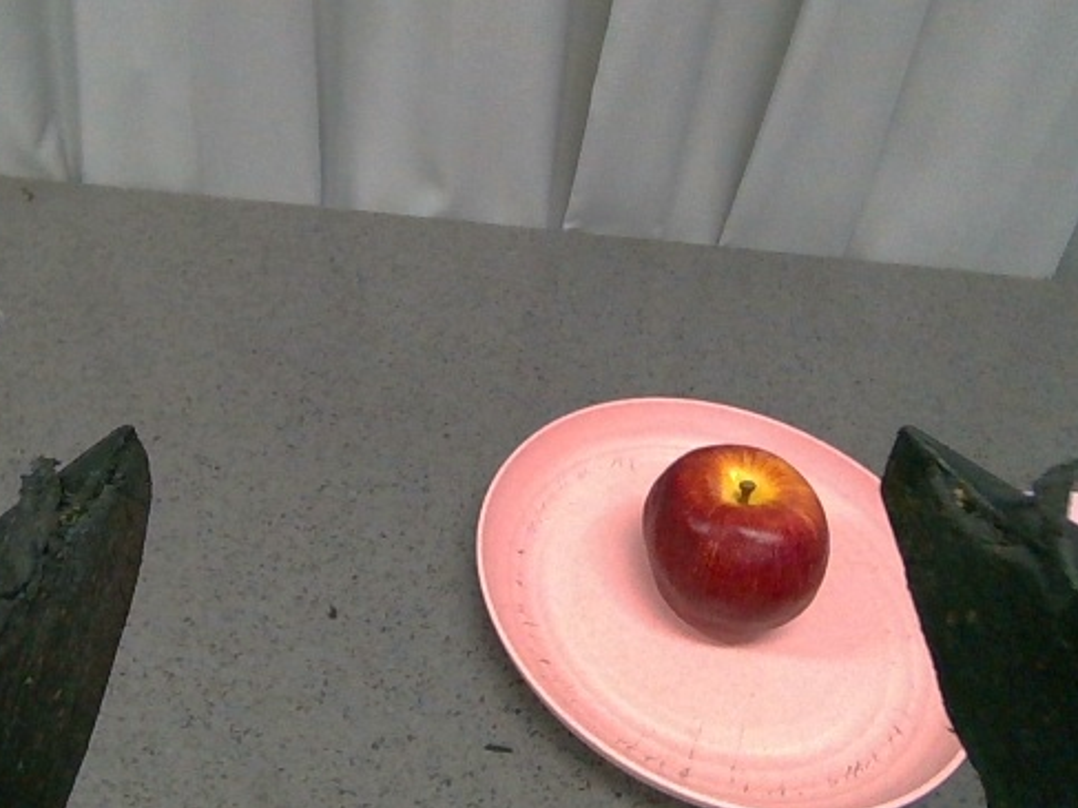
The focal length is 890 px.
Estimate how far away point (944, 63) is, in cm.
62.7
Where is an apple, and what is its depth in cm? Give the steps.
Position in the image: (736, 534)
Edges: (691, 450), (778, 624)
Size in pixels = sqrt((778 - 691)^2 + (624 - 450)^2) = 195 px
Real size: about 8.0 cm
Distance = focal length * real size / size in pixels = 890 * 8.0 / 195 = 36.5 cm
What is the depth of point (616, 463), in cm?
48.9
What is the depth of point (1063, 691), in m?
0.074
